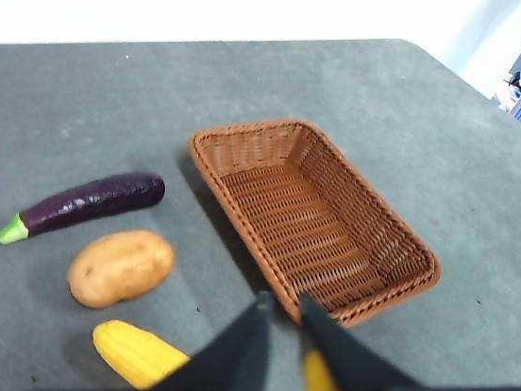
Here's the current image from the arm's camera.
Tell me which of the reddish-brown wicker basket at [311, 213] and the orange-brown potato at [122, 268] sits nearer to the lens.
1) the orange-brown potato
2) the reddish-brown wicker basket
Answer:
1)
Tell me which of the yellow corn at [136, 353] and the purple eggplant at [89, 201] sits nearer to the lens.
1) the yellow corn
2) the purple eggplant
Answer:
1)
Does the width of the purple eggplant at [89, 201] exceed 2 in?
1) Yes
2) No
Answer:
2)
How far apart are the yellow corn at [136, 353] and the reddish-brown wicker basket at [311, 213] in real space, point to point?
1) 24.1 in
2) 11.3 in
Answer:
2)
